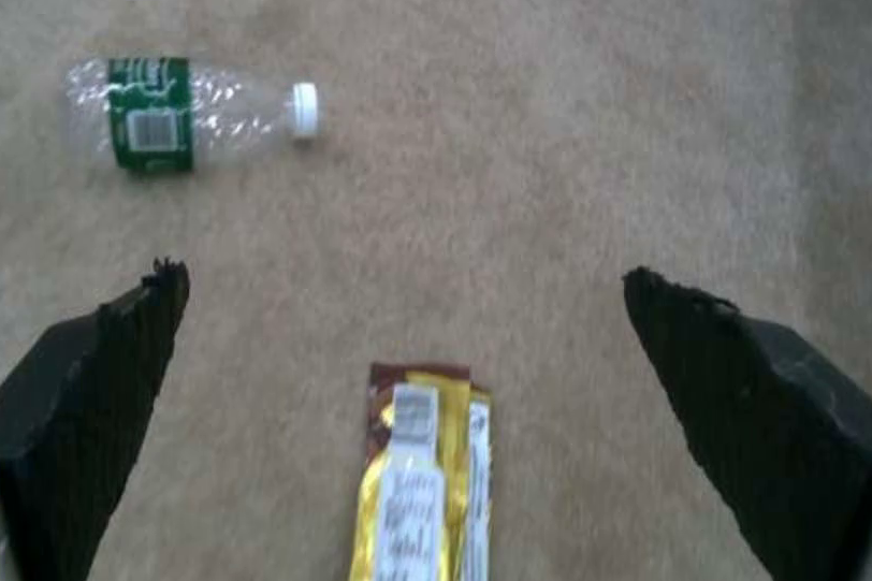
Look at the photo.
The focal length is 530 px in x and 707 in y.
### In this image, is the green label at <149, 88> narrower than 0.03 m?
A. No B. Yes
A.

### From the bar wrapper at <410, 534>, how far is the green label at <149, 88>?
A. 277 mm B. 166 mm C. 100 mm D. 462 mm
A.

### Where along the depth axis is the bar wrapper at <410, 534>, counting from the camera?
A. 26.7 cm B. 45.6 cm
A.

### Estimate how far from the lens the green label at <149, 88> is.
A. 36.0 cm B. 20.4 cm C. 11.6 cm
A.

